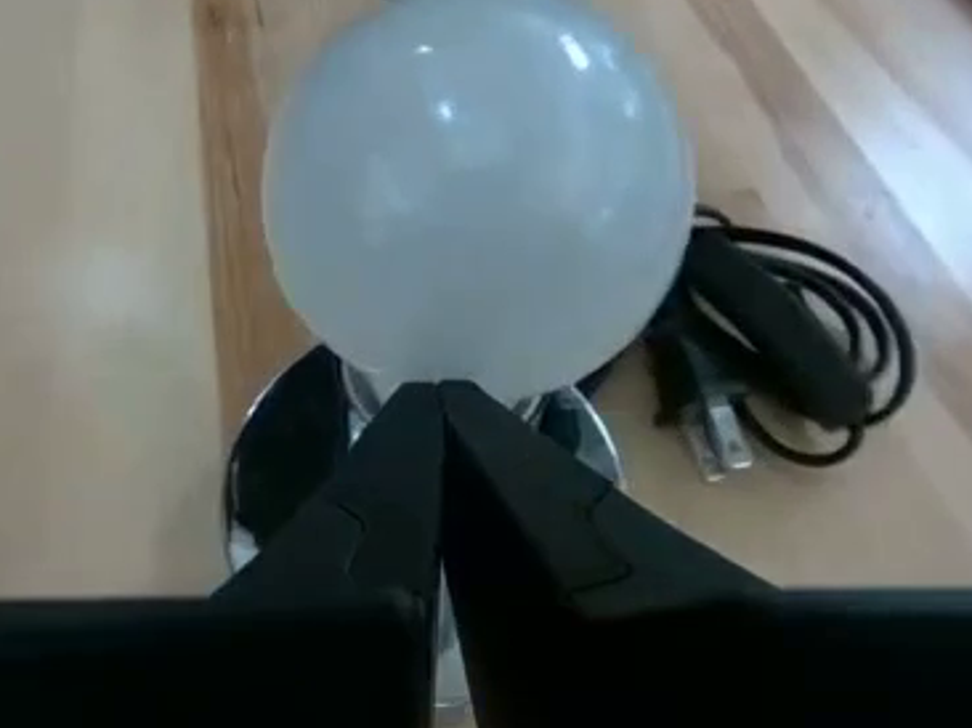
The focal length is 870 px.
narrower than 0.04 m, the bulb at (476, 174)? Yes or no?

No.

